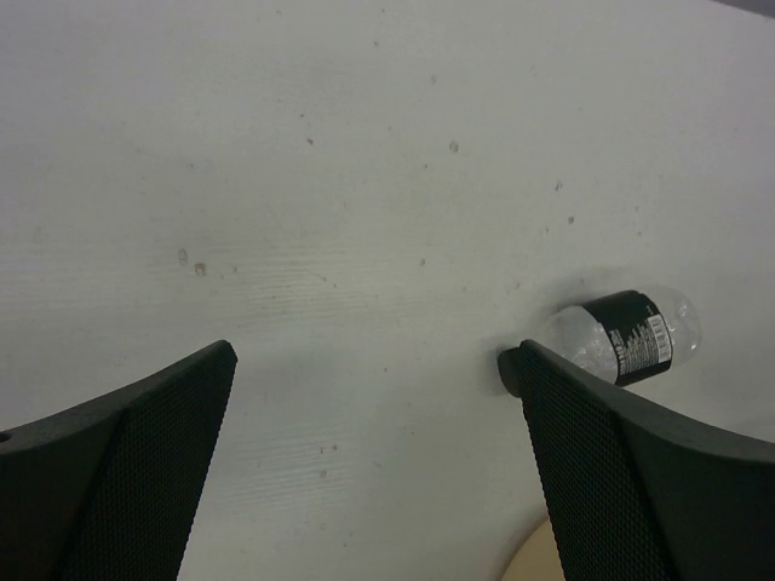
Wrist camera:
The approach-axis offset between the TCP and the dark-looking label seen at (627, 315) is 10.8cm.
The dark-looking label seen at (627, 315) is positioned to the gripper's right.
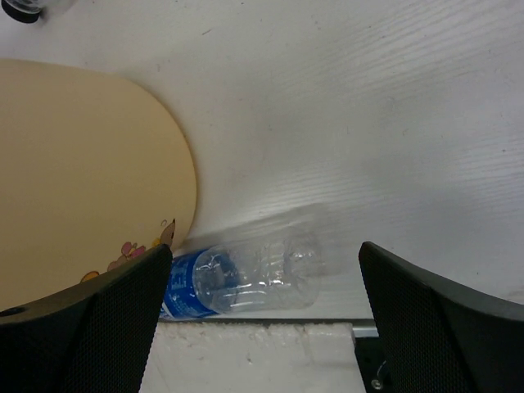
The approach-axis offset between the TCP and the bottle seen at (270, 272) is 6.3cm.
